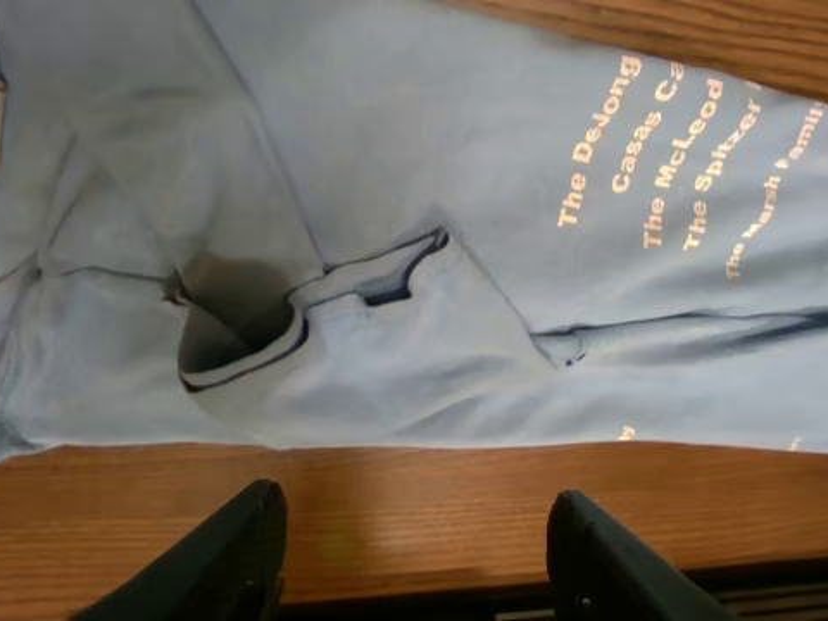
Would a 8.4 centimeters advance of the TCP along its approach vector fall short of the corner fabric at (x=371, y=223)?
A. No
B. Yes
B. Yes
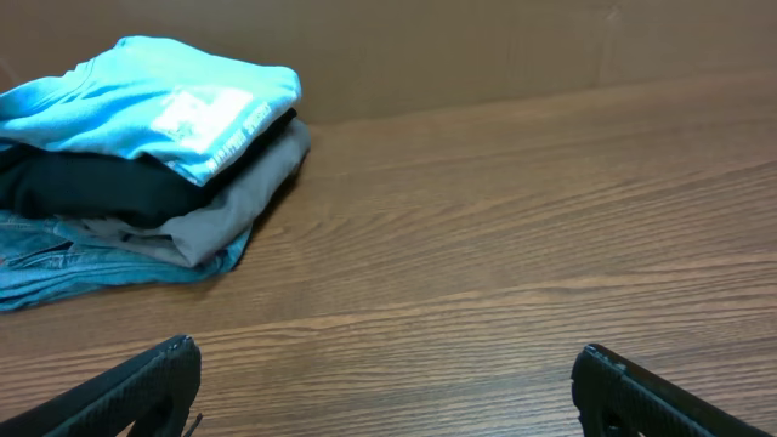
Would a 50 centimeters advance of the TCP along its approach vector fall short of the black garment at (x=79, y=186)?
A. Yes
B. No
B. No
